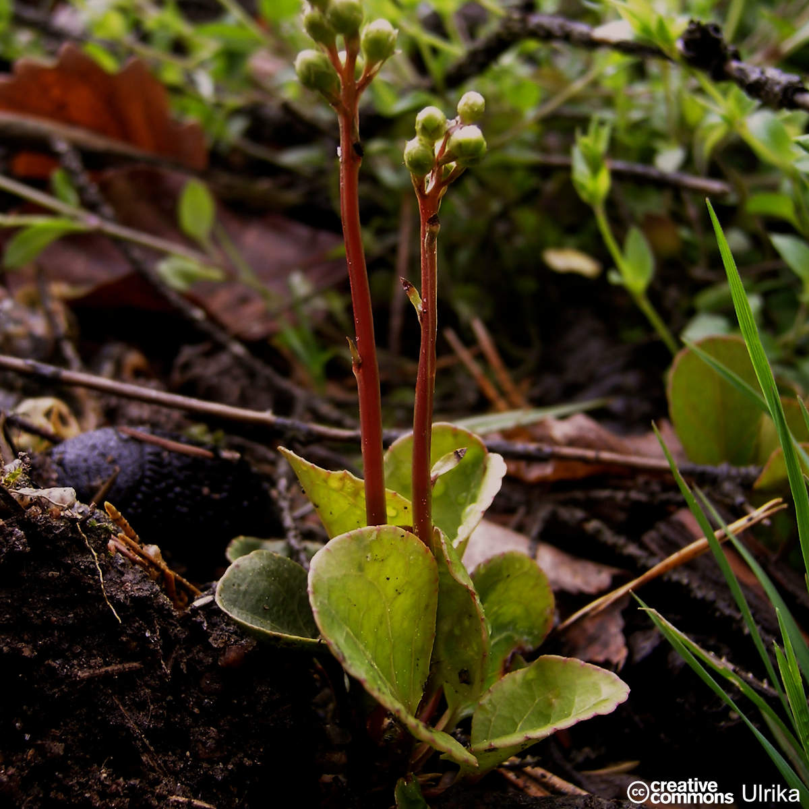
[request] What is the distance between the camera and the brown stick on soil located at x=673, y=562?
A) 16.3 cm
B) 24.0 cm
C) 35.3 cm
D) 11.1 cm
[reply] A)
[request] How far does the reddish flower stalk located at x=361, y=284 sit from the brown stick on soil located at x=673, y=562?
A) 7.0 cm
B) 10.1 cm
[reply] A)
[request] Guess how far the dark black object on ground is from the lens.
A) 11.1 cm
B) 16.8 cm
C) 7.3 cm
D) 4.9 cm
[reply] B)
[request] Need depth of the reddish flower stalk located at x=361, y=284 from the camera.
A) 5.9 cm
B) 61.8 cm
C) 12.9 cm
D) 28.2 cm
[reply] C)
